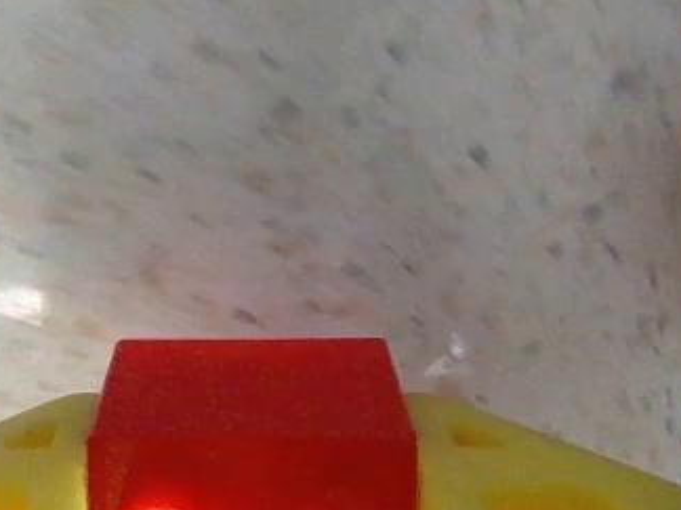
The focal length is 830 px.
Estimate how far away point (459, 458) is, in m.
0.074
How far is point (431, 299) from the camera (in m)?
0.111
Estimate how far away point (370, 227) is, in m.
0.109
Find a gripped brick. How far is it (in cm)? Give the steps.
Location: (253, 462)
Opposite edges: (89, 485), (417, 485)
Apparent size = 417 − 89 = 328 px
True size ≈ 2.9 cm
Distance from the camera = focal length × true size ÷ apparent size = 830 × 2.9 ÷ 328 = 7.3 cm
